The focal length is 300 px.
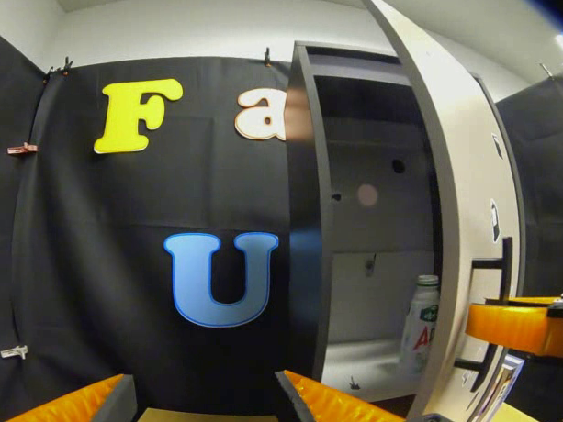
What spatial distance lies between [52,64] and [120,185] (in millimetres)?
785

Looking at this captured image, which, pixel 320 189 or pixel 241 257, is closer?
pixel 320 189

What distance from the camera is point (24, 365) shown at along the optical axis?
500mm

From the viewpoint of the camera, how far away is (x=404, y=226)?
0.708 meters

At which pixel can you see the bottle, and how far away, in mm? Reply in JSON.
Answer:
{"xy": [421, 322], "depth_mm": 427}

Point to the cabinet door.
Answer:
(448,207)

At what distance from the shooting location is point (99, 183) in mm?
756

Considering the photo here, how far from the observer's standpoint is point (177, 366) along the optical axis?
686 millimetres

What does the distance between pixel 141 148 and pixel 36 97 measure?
19.82 inches

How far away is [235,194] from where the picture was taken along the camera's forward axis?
32.36 inches

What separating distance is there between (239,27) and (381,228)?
1029mm

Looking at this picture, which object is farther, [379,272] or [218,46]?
[218,46]

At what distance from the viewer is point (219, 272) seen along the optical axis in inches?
30.12

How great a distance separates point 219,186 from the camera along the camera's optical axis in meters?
0.821

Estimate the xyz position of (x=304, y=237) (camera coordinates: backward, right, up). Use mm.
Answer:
(-492, 40, -49)

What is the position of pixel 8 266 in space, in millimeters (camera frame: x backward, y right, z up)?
(-549, -759, -165)

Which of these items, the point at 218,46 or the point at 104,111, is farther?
the point at 218,46

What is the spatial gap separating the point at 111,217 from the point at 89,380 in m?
0.594

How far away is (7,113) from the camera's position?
1.828 feet
